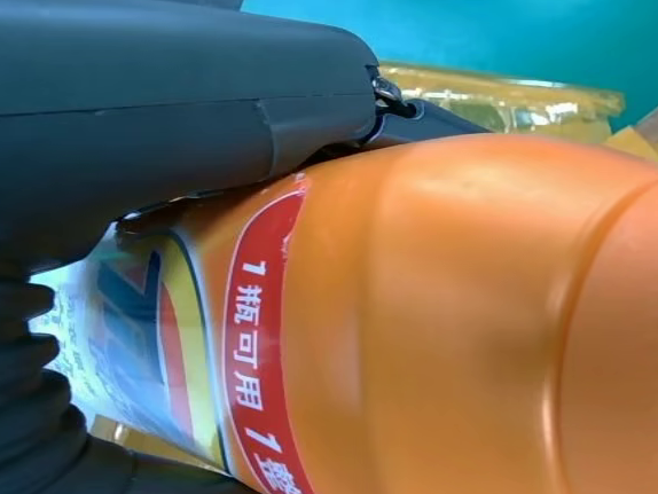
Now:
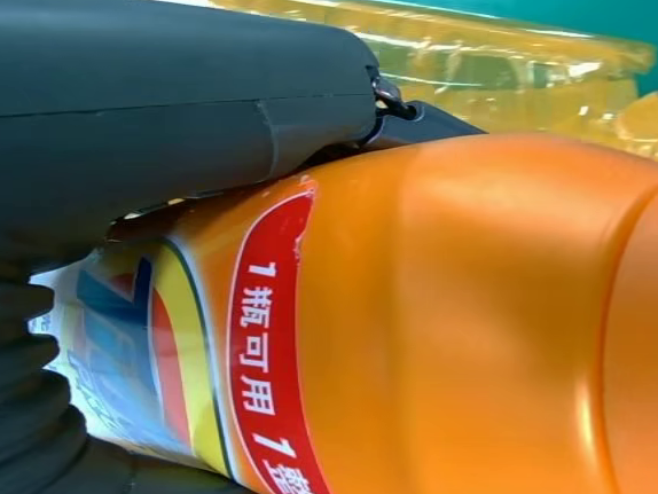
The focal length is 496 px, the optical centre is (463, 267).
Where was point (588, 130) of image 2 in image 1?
hidden
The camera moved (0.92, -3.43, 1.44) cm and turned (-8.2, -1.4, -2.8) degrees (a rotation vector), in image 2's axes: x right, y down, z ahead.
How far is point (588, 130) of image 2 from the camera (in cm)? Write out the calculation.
Same point in image 1: hidden, so can't triangulate
Estimated depth ≈ 39.5 cm
